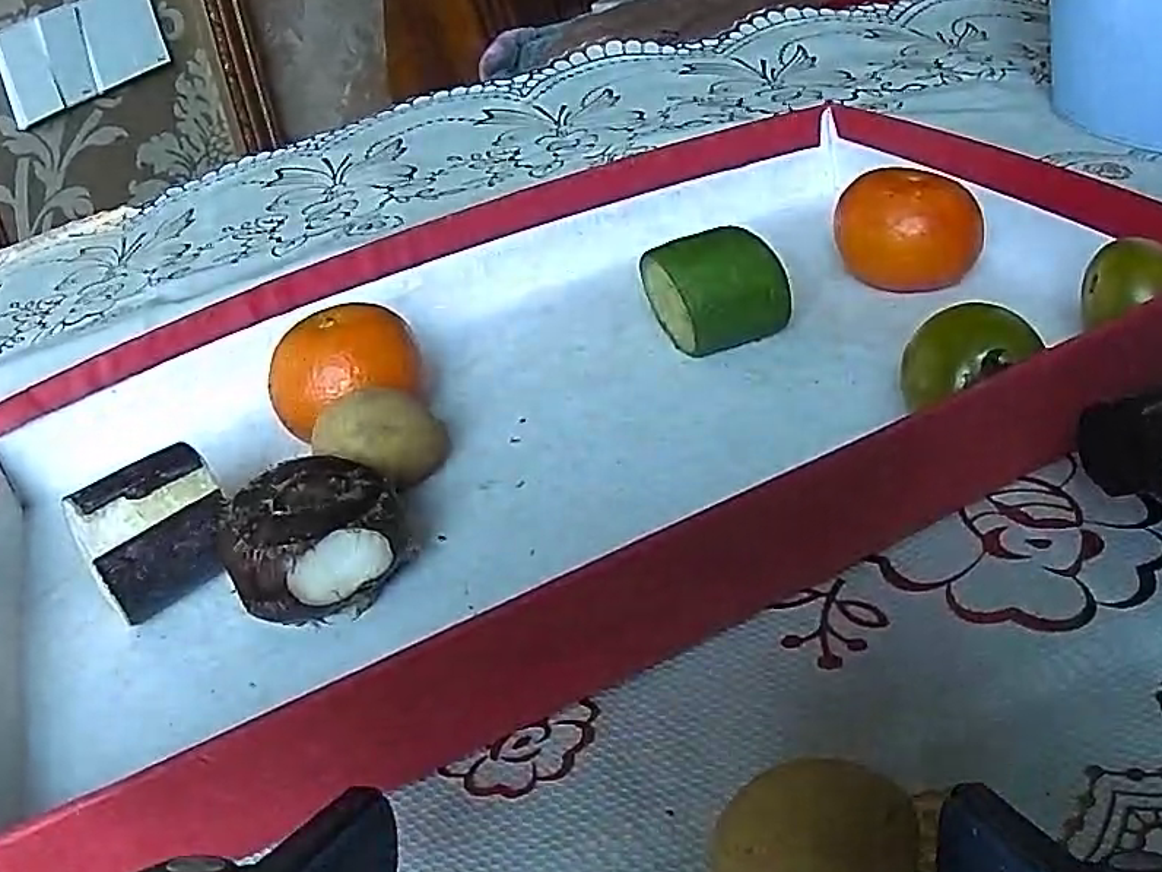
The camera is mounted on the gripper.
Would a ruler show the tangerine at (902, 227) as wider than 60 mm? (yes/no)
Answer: No
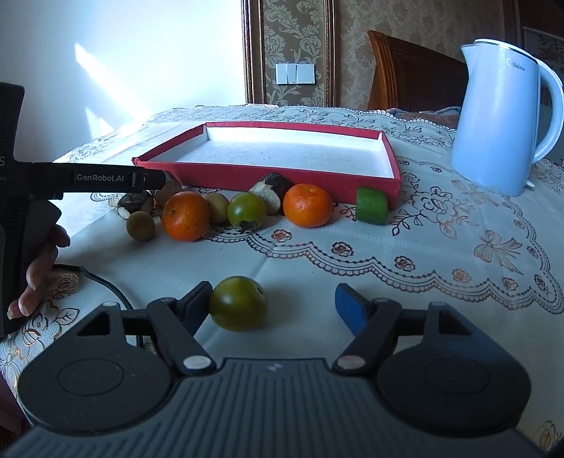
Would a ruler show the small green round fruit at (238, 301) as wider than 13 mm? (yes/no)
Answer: Yes
